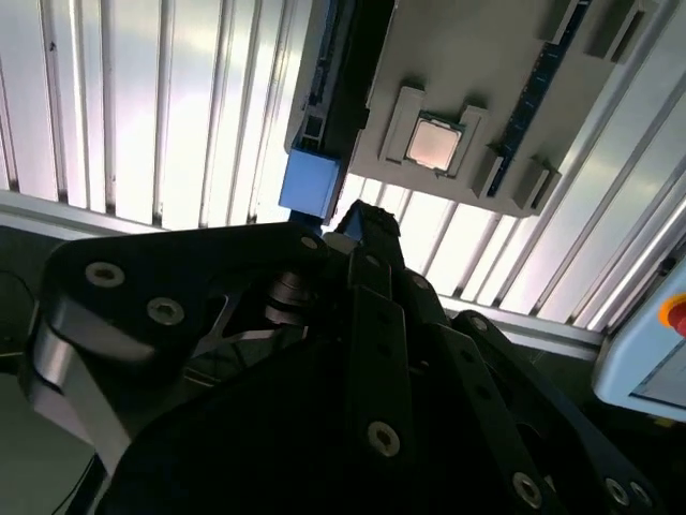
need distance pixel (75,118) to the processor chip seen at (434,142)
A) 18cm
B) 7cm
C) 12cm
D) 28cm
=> D) 28cm
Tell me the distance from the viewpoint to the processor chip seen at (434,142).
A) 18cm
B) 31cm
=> B) 31cm
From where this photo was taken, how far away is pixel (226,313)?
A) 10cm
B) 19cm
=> A) 10cm
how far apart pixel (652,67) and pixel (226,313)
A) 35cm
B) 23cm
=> A) 35cm
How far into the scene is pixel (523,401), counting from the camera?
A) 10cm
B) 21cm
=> A) 10cm
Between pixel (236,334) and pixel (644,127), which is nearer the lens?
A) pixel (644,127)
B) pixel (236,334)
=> B) pixel (236,334)
